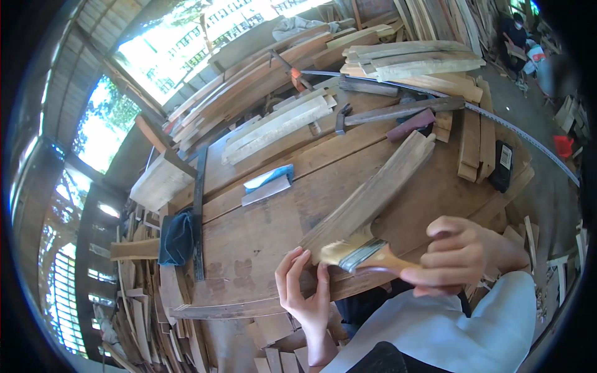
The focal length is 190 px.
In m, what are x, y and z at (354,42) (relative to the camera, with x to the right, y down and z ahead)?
(0.219, -0.609, 0.631)

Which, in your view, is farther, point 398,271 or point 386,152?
point 386,152

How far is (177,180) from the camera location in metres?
0.50

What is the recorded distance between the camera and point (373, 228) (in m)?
0.28

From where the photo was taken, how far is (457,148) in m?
0.27

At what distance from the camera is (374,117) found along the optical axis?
13.47 inches

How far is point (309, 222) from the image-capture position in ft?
1.08

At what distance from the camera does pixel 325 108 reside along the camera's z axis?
405 millimetres

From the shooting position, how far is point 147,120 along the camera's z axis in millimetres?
1843

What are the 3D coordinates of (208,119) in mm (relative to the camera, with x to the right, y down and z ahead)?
(-425, -294, 744)

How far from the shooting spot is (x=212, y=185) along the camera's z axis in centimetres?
47.8

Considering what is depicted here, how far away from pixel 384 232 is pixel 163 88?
6.98 meters

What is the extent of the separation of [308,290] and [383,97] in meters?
0.43

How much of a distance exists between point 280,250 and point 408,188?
0.24 meters

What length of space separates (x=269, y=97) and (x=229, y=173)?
0.41m

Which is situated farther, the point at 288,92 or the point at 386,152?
the point at 288,92

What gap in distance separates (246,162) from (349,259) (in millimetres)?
341

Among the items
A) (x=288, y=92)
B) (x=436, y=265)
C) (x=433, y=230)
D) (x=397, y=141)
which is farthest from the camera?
(x=288, y=92)

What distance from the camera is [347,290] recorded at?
0.27m

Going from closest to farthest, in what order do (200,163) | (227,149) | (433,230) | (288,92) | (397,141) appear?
(433,230) < (397,141) < (227,149) < (200,163) < (288,92)

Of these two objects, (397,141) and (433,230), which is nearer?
(433,230)

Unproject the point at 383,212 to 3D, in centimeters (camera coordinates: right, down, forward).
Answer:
(12.7, 4.3, 28.2)

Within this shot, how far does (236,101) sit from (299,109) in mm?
455
